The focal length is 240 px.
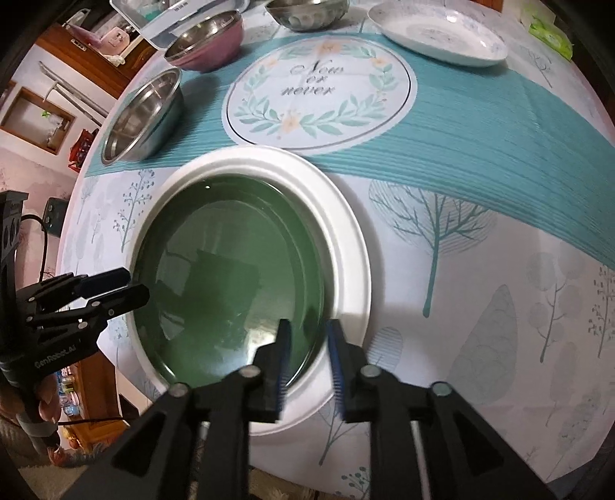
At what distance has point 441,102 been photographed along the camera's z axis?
14.8cm

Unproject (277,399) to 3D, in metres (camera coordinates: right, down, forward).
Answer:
(-0.010, 0.044, 0.067)

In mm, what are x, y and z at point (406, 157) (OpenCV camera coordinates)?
(73, -79, 151)

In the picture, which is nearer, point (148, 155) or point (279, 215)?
point (279, 215)

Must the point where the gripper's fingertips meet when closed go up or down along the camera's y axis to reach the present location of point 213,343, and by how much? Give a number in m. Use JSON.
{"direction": "down", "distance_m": 0.023}

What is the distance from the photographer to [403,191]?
14.9cm

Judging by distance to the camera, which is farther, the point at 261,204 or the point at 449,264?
the point at 261,204

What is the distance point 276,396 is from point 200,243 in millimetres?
144

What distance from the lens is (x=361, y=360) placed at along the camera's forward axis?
8.6 centimetres

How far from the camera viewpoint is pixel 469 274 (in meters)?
0.130

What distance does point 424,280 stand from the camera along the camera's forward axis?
5.44 inches

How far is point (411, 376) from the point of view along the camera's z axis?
0.432ft

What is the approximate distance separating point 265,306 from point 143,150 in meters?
0.227

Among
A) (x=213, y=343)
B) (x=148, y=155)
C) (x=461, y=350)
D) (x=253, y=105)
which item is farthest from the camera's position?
(x=148, y=155)

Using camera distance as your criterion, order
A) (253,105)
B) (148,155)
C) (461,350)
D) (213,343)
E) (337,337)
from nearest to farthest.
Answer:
(337,337) → (461,350) → (213,343) → (253,105) → (148,155)

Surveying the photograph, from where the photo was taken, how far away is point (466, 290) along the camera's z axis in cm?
13.0

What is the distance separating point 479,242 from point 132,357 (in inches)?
13.53

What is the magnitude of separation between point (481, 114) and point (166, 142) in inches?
13.45

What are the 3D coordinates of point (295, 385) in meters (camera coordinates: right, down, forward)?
(-0.008, 0.074, 0.131)

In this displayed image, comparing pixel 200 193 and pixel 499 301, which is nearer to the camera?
pixel 499 301

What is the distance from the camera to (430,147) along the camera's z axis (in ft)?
0.481

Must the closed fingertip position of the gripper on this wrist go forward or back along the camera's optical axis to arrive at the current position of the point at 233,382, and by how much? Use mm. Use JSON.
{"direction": "back", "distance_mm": 60}

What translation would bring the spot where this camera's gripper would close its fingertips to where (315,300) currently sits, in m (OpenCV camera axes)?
(0.003, -0.016, 0.011)

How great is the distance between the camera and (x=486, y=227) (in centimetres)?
13.0

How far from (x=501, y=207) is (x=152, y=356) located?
31.4cm

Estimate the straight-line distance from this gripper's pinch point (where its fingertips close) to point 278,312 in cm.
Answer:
3.1

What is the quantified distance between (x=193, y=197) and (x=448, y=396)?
21.3 centimetres
